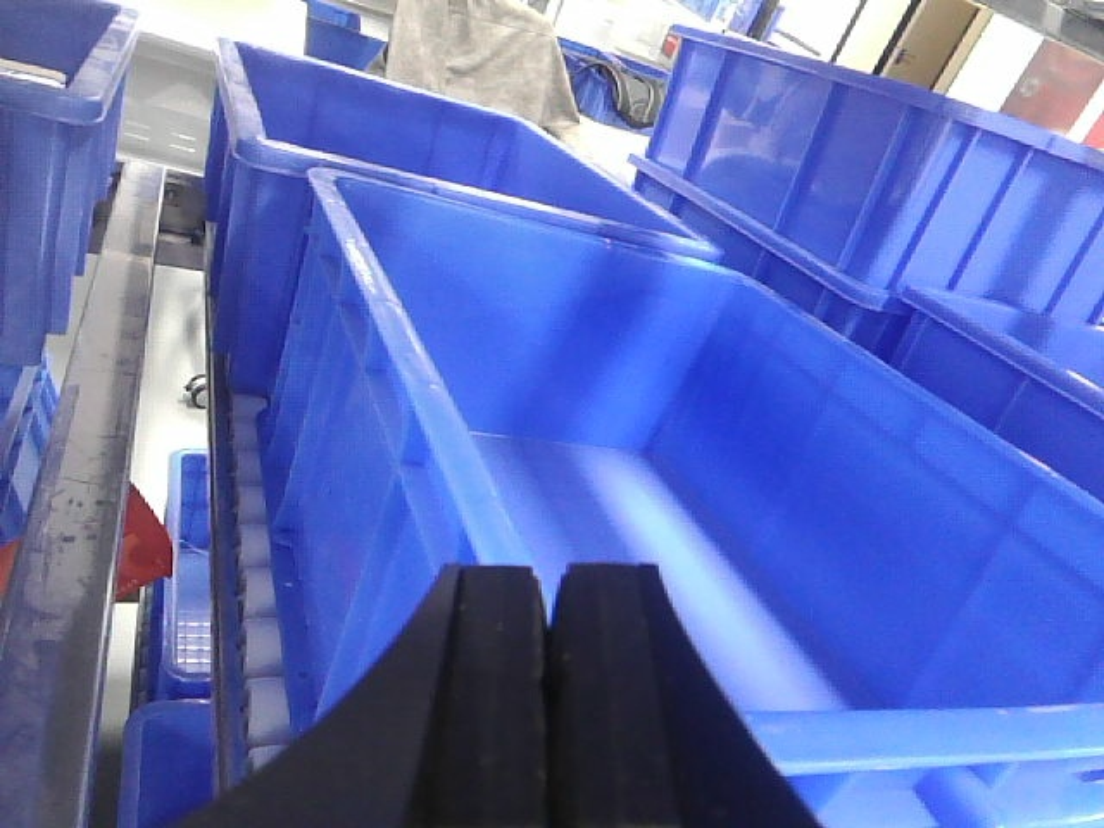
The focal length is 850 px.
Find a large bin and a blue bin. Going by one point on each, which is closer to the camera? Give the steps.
Large bin: pixel (903, 185), depth: about 73.0 cm
Blue bin: pixel (59, 133), depth: about 46.6 cm
Depths: 46.6 < 73.0
Answer: blue bin
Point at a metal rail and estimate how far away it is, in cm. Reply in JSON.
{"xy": [56, 613], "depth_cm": 35.7}
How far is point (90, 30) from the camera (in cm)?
82.7
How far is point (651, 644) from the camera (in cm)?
9.3
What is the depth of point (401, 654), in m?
0.092
